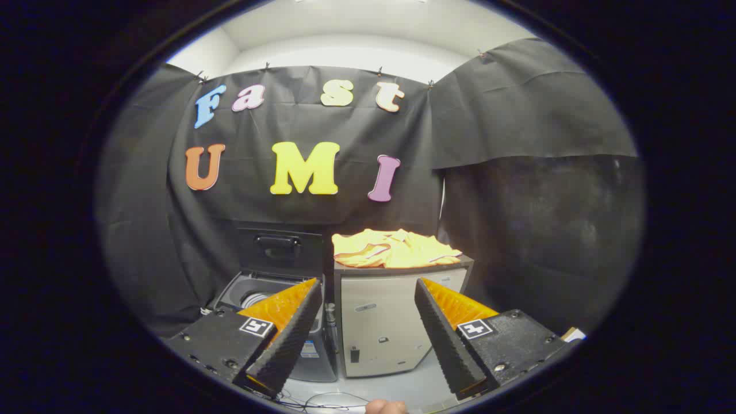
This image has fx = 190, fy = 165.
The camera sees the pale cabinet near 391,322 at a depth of 46.8 cm.
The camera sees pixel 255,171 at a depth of 84.3 cm.
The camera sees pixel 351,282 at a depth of 42.5 cm.
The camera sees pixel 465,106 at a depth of 66.9 cm.
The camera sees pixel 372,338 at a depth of 47.4 cm.
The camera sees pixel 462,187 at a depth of 85.9 cm.
